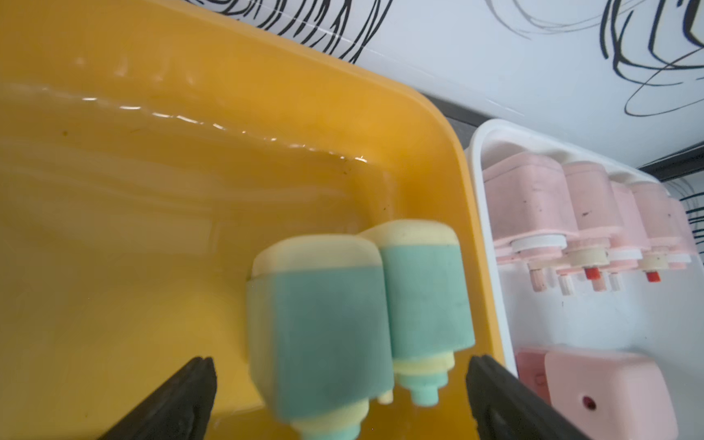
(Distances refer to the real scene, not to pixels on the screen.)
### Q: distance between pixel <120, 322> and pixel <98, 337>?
Straight line: 10mm.

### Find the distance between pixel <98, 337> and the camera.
I'd estimate 134mm.

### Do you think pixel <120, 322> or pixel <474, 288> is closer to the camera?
Pixel <120, 322> is closer.

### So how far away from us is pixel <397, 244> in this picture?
Approximately 137mm.

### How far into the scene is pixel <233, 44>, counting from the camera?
Approximately 142mm.

